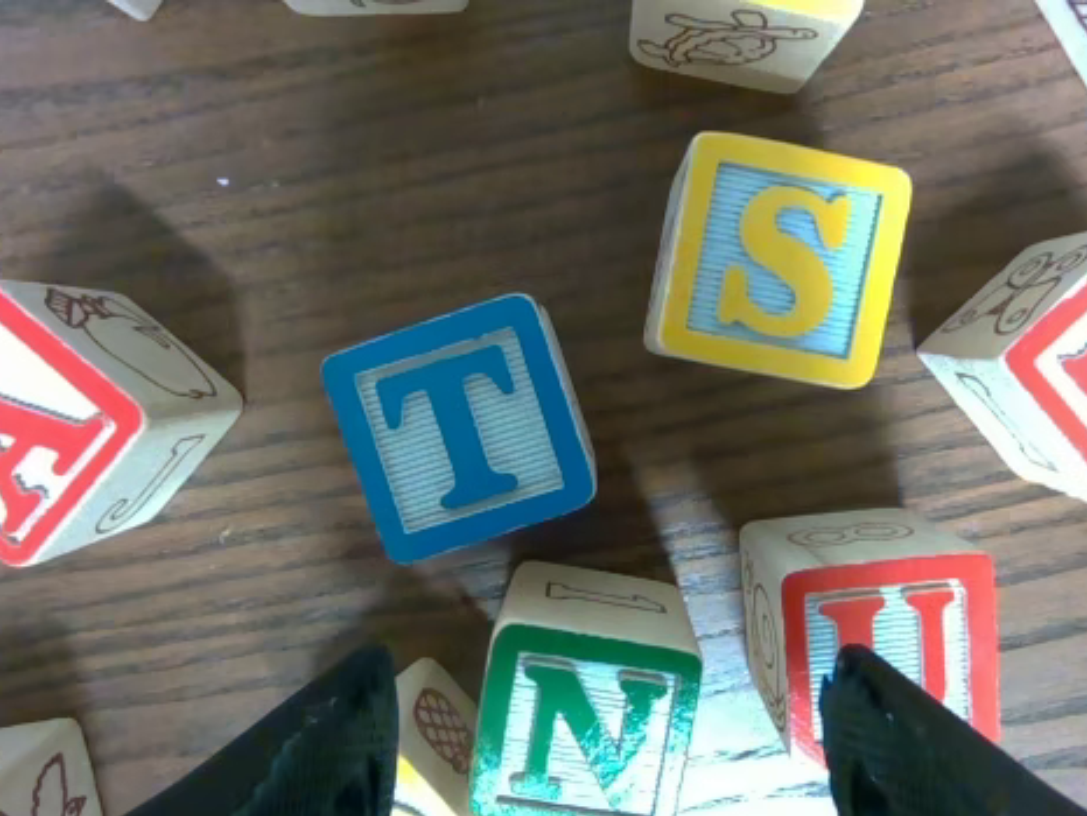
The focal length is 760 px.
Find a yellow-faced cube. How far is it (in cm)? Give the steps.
Location: (789, 213)
Endpoints: (756, 370), (801, 149)
Size in pixels = sqrt((801 - 756)^2 + (370 - 149)^2) = 226 px
True size ≈ 3.0 cm
Distance = focal length * true size / size in pixels = 760 * 3.0 / 226 = 10.1 cm
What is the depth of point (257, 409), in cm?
13.0
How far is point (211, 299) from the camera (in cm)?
12.8
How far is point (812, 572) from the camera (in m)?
0.10
